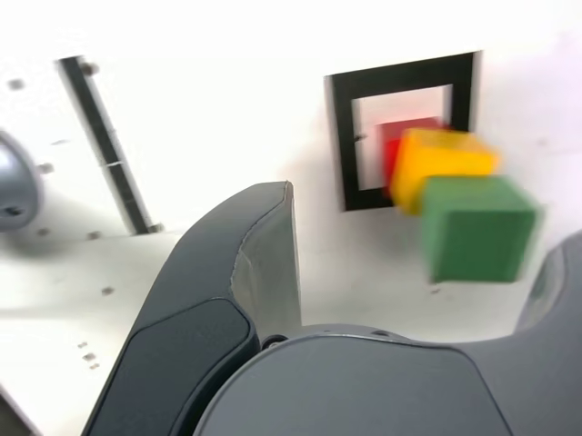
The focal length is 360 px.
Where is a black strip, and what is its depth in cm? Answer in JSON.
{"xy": [105, 145], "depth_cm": 28.3}
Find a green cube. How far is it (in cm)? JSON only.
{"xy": [474, 226], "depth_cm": 15.5}
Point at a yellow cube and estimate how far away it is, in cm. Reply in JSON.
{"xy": [443, 163], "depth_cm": 18.4}
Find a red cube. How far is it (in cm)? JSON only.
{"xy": [396, 145], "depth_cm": 22.1}
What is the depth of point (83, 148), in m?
0.287
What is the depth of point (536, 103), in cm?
23.8
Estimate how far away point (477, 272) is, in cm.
16.5
